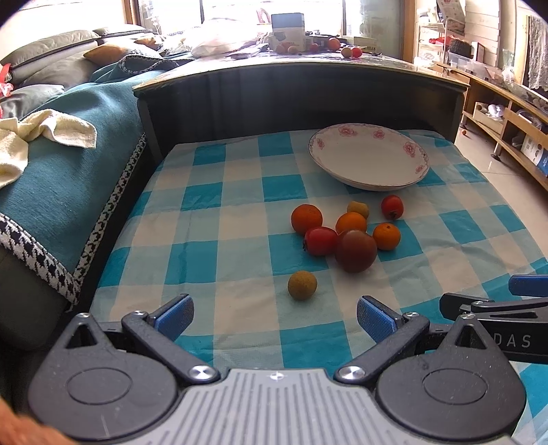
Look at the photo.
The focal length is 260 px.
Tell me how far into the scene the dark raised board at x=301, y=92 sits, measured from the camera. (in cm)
Close to 38.0 cm.
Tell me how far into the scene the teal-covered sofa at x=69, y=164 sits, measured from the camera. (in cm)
Close to 21.9 cm.
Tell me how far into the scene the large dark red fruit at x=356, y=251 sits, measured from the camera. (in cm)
Close to 22.4 cm.
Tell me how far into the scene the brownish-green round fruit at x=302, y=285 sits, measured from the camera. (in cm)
Close to 21.7 cm.
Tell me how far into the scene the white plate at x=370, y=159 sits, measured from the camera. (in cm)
Close to 36.5 cm.
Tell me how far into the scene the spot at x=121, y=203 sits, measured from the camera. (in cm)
Close to 33.6 cm.
